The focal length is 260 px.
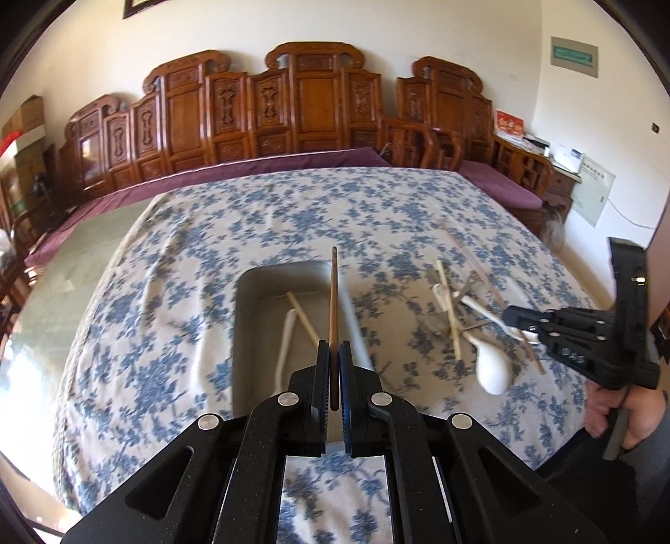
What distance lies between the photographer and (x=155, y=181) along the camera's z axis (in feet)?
3.38

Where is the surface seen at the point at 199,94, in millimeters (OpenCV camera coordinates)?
(-694, -978, 914)

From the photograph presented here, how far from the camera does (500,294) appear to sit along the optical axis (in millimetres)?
351

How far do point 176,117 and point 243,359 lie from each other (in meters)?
1.40

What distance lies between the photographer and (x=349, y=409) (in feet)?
0.24

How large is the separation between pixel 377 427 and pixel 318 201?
20.55 inches

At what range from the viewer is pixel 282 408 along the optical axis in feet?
0.23

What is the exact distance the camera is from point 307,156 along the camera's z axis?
44.31 inches

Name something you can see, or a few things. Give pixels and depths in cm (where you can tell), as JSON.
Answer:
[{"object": "grey rectangular box", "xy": [251, 285], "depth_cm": 30.4}, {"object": "dark brown chopstick", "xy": [334, 293]}, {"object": "pale chopstick", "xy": [302, 318], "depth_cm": 30.6}]

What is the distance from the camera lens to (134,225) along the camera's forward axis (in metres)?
0.48

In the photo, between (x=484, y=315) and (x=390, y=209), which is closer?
(x=484, y=315)

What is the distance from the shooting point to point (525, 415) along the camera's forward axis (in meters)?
0.21

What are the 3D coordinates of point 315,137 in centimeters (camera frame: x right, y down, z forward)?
(-10.1, -75.7, 117.1)

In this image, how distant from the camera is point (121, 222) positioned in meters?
0.51

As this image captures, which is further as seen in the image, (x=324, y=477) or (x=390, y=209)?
(x=390, y=209)

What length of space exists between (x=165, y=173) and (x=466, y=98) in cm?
181.9

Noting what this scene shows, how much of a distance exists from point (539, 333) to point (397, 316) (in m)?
0.18

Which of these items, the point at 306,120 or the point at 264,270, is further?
the point at 306,120
